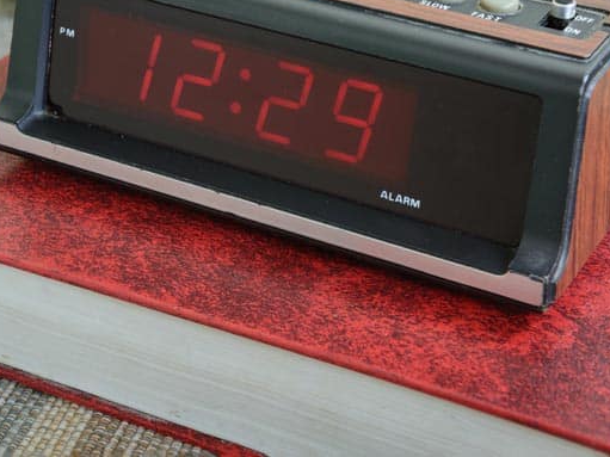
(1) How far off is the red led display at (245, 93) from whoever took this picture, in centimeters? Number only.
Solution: 48.6
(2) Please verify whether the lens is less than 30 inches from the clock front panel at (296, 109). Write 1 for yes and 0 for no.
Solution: 1
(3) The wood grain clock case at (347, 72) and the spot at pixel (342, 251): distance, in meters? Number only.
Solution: 0.046
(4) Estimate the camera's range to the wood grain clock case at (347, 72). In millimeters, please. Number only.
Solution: 472
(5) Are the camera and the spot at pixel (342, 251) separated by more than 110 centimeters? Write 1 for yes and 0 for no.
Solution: 0
